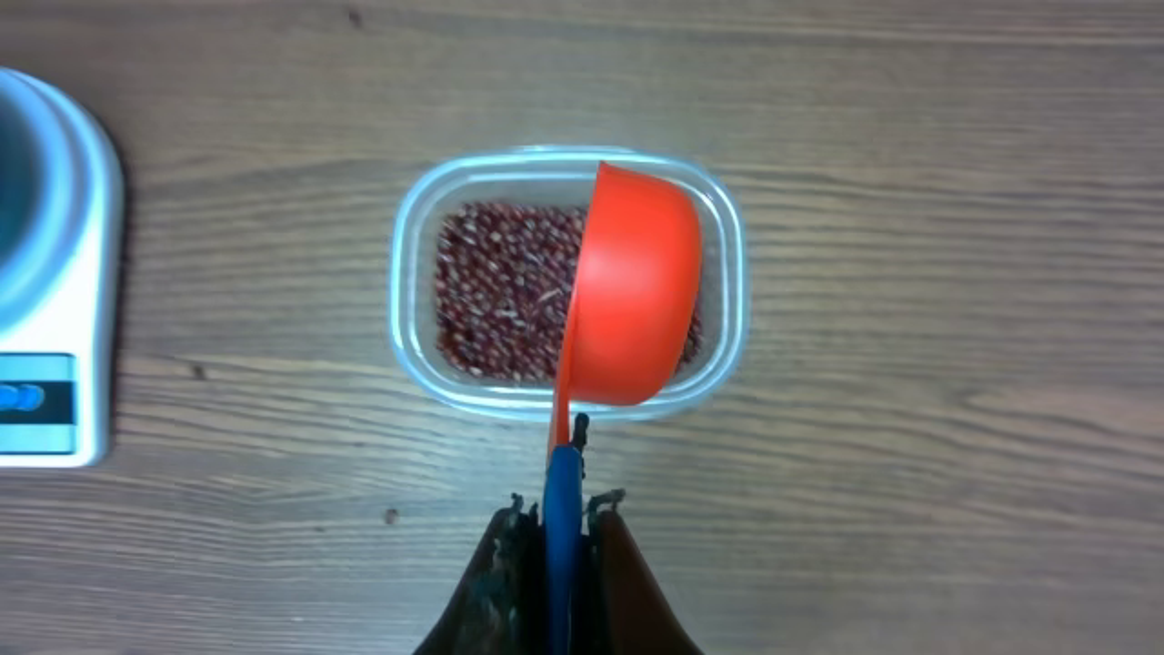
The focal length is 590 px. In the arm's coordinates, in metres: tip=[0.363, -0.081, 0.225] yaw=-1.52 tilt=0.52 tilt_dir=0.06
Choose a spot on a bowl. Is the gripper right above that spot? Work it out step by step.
Bowl: pixel (542, 173)
Where the gripper would land: (575, 541)
Gap right in the image ≈ -0.018 m
Gap up in the image ≈ 0.120 m
Image right, in the arm's axes = (cos(yaw), sin(yaw)) = (cos(-1.52), sin(-1.52)) = (0.051, -0.999)
Image up, in the arm's axes = (-sin(yaw), cos(yaw)) = (0.999, 0.051)
Move = gap right × image right + gap up × image up = -0.018 × (0.051, -0.999) + 0.120 × (0.999, 0.051) = (0.119, 0.024) m
Goal = tip + move = (0.363, -0.081) + (0.119, 0.024) = (0.482, -0.057) m
Length of the move = √(0.119² + 0.024²) = 0.121 m
Lined up (within 0.02 m)? 0.121 ≥ 0.02, so no
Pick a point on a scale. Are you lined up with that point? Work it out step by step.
Scale: pixel (59, 157)
Where the gripper would land: (575, 541)
Gap right in the image ≈ -0.276 m
Gap up in the image ≈ 0.140 m
Image right, in the arm's axes = (cos(yaw), sin(yaw)) = (cos(-1.52), sin(-1.52)) = (0.051, -0.999)
Image up, in the arm's axes = (-sin(yaw), cos(yaw)) = (0.999, 0.051)
Move = gap right × image right + gap up × image up = -0.276 × (0.051, -0.999) + 0.140 × (0.999, 0.051) = (0.126, 0.283) m
Goal = tip + move = (0.363, -0.081) + (0.126, 0.283) = (0.489, 0.202) m
Length of the move = √(0.126² + 0.283²) = 0.310 m
Lined up (within 0.02 m)? 0.310 ≥ 0.02, so no
